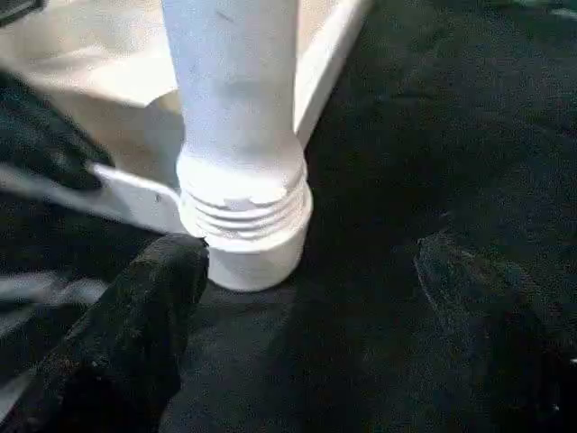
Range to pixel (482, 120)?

About 29.0 centimetres.

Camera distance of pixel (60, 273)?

Its depth is about 19.2 centimetres.

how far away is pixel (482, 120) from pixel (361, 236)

Roughly 16.8 centimetres.

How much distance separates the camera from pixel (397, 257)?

It's roughly 20.2 centimetres from the lens.

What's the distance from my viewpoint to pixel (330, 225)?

I'd estimate 21.7 centimetres.

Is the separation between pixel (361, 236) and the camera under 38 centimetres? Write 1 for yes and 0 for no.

1

